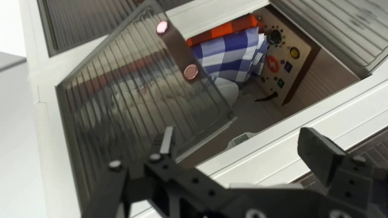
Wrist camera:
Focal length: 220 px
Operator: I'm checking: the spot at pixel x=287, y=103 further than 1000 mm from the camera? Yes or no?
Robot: No.
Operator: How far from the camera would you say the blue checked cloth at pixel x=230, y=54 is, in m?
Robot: 0.434 m.
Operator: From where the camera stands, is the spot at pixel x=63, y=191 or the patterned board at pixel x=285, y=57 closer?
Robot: The spot at pixel x=63, y=191.
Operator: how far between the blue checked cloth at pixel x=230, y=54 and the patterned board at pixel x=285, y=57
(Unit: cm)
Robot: 10.6 cm.
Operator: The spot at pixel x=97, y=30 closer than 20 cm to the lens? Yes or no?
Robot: No.
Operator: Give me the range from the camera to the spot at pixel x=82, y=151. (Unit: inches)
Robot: 10.4 in.
